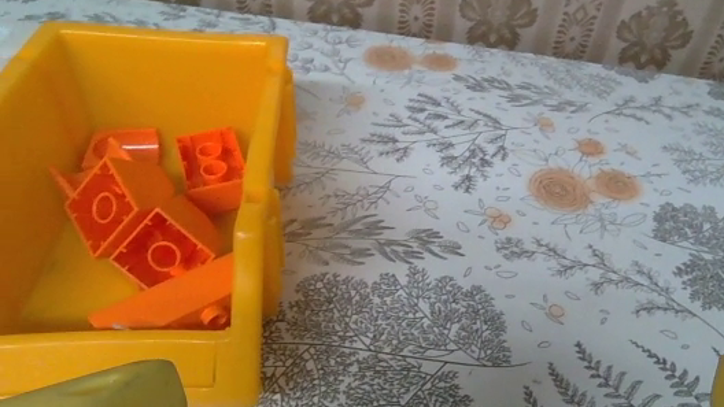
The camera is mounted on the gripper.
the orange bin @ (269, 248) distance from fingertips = 13.2 cm
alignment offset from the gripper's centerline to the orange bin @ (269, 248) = left by 6.7 cm, down by 4.0 cm
